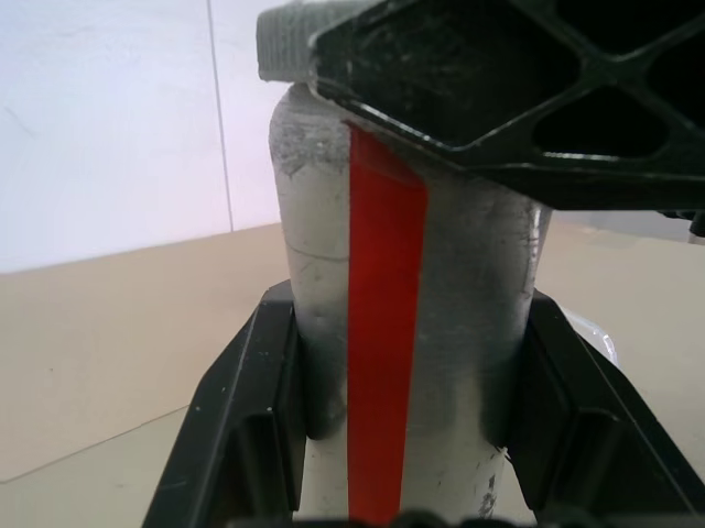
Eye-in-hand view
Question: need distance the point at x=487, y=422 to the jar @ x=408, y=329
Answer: 2.6 cm

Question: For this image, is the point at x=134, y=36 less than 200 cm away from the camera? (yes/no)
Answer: Yes

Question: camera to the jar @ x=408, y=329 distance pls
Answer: 6.3 cm

